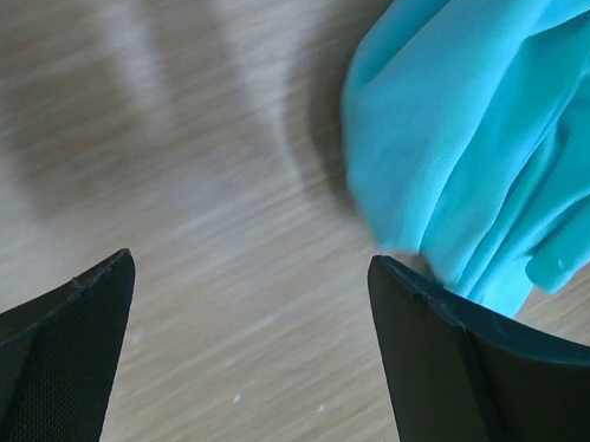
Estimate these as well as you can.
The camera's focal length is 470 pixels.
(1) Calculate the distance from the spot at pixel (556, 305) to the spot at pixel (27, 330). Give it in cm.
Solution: 35.5 cm
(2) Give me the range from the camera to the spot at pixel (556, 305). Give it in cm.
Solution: 34.4 cm
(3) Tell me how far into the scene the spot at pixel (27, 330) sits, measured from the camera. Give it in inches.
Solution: 3.1 in
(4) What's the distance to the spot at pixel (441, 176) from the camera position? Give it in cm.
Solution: 17.3 cm
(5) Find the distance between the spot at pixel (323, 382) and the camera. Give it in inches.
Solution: 10.5 in
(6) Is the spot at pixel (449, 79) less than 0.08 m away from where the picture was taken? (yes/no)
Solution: no
